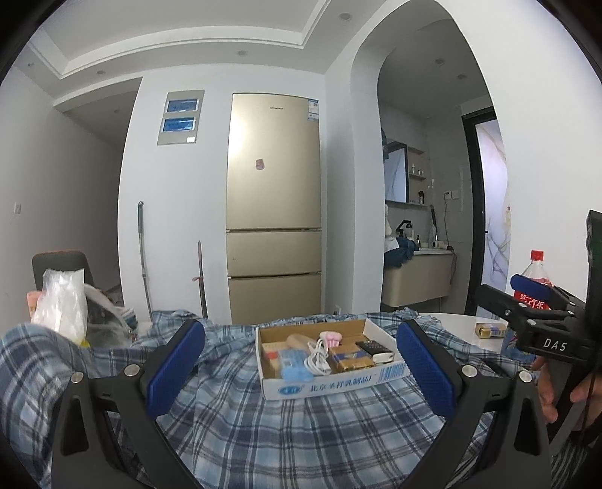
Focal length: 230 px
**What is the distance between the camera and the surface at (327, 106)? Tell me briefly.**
Approximately 173 cm.

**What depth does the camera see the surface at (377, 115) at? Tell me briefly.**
Depth: 142 cm.

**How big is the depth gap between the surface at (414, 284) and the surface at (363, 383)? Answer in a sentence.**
Depth difference is 132 cm.

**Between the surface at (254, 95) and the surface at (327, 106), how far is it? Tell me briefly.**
Somewhere around 87 cm.

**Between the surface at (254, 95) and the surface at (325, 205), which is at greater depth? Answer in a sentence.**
I'd go with the surface at (325, 205).

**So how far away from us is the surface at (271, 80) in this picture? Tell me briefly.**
Close to 160 cm.

